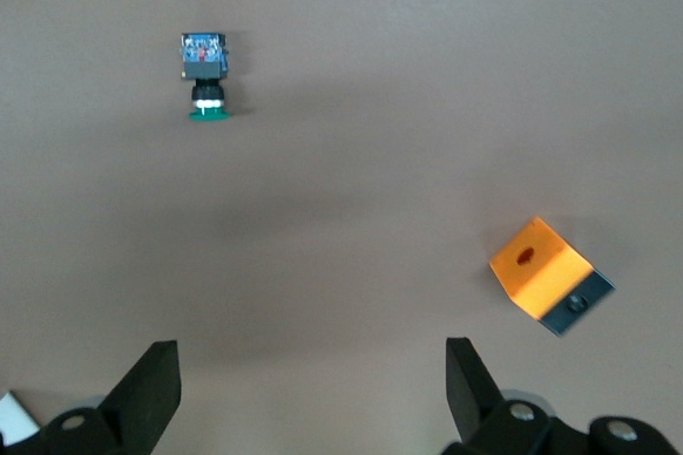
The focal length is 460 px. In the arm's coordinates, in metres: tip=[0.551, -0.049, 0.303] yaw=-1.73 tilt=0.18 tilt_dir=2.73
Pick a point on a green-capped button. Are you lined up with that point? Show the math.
Green-capped button: at (205, 73)
Going straight down, the gripper lands at: (342, 155)
Error right in the image ≈ -0.120 m
Error up in the image ≈ 0.083 m
Image right, in the arm's axes = (cos(yaw), sin(yaw)) = (cos(-1.73), sin(-1.73)) = (-0.159, -0.987)
Image up, in the arm's axes = (-sin(yaw), cos(yaw)) = (0.987, -0.159)
Move = error right · image right + error up · image up = -0.120 · (-0.159, -0.987) + 0.083 · (0.987, -0.159) = (0.101, 0.105) m
Goal = tip + move = (0.551, -0.049) + (0.101, 0.105) = (0.652, 0.056) m
Distance to move = √(0.101² + 0.105²) = 0.146 m
Lined up (within 0.02 m)? 0.146 ≥ 0.02, so no
